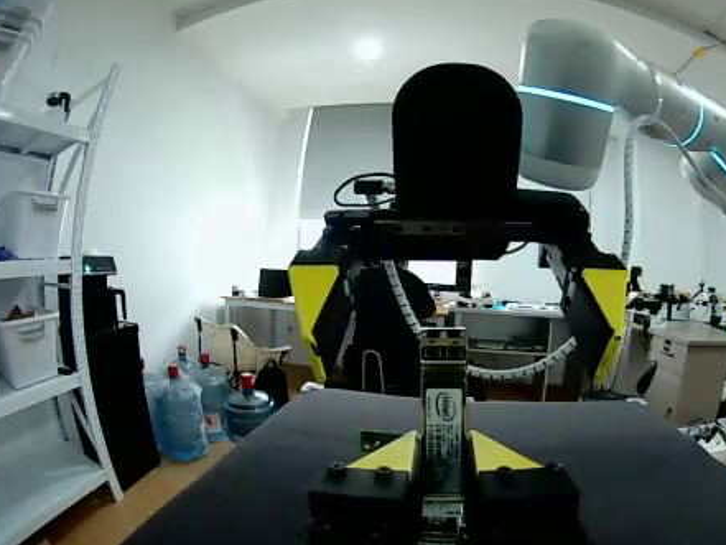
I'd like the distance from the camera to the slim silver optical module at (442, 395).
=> ~102 millimeters
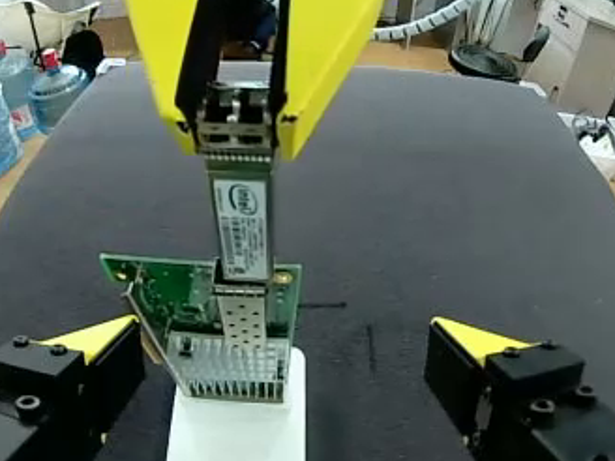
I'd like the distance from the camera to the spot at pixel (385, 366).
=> ~254 millimeters
